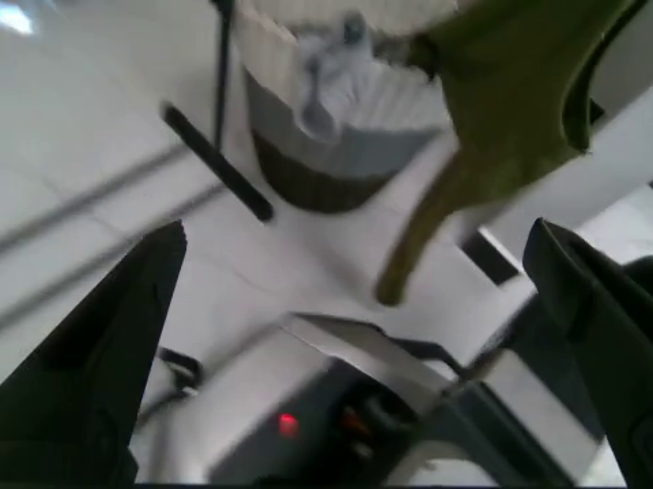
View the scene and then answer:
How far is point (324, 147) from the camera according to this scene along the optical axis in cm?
87.5

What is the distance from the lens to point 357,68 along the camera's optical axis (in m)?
0.681

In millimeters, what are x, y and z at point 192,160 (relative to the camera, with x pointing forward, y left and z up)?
(1084, 330, 207)

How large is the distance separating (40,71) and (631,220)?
180.8 cm

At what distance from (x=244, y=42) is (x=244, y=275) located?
479 mm

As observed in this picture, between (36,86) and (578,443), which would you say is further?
(36,86)

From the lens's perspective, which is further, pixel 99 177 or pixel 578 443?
pixel 99 177

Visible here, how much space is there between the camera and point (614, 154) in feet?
2.522

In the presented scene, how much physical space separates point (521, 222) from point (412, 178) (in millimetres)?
337

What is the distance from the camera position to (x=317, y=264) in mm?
1050

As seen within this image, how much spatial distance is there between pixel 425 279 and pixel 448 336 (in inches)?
5.87

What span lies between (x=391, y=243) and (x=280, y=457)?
0.644 metres

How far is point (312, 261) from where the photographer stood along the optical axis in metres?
1.048

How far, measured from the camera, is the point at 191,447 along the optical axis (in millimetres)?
588

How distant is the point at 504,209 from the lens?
1029 mm

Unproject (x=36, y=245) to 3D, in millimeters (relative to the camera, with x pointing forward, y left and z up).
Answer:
(899, 602, -1)

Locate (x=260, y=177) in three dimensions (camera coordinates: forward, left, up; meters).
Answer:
(1.107, 0.164, 0.169)

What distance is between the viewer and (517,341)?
469 millimetres

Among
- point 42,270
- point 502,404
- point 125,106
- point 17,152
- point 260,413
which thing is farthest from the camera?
point 125,106

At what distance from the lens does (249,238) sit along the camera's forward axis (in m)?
1.031

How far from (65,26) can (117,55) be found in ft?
0.526

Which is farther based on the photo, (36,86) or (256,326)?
(36,86)

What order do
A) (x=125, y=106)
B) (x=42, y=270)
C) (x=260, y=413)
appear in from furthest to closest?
1. (x=125, y=106)
2. (x=42, y=270)
3. (x=260, y=413)
